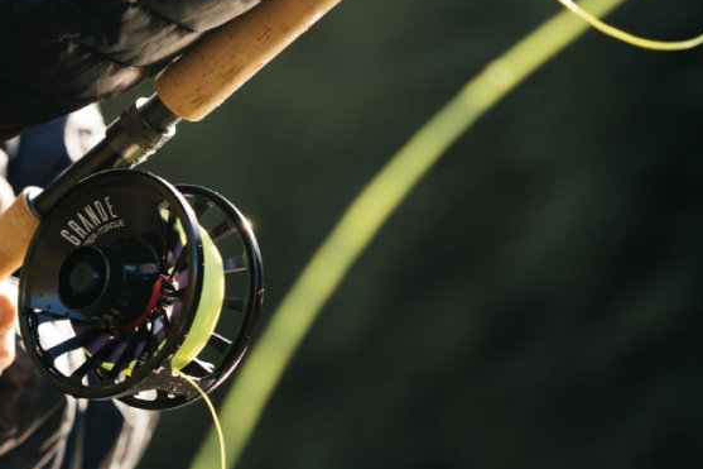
Has the fly fishing rod at <152, 230> got more than 0.4 meters of space between it and the camera?
A. No B. Yes
B

Give me the depth of the black reel frame.
A. 2.988 meters B. 1.019 meters C. 1.745 meters D. 0.595 meters
D

i need the depth for the spot at pixel <4, 111>
A. 0.553 meters B. 0.324 meters C. 0.946 meters D. 0.189 meters
A

For this image, determine the depth of the spot at pixel <123, 243>.
A. 1.089 meters B. 0.611 meters C. 0.343 meters D. 1.942 meters
B

Need depth of the spot at pixel <63, 207> from the camera.
A. 0.298 meters B. 0.633 meters C. 0.140 meters D. 1.347 meters
B

How distant is the black reel frame at <134, 288> from the spot at pixel <63, 207>?
A. 0.116 meters B. 0.063 meters C. 0.389 meters D. 0.212 meters
B

